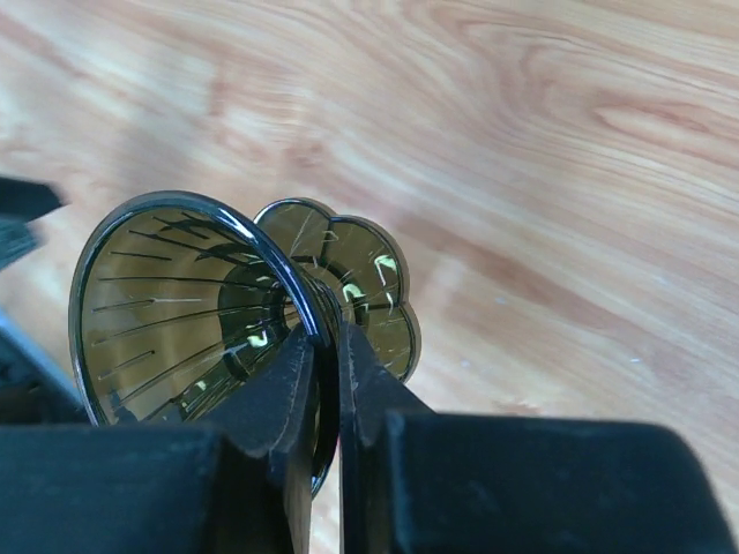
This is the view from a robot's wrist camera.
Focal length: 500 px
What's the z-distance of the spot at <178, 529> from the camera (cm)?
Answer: 2.9 cm.
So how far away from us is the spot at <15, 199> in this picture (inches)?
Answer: 10.8 in.
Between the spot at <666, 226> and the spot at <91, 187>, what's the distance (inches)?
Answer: 16.1 in.
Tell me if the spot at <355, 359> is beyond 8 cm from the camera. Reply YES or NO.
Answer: YES.
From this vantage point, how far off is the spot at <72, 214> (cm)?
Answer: 41.2 cm.
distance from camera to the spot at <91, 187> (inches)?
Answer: 15.8 in.
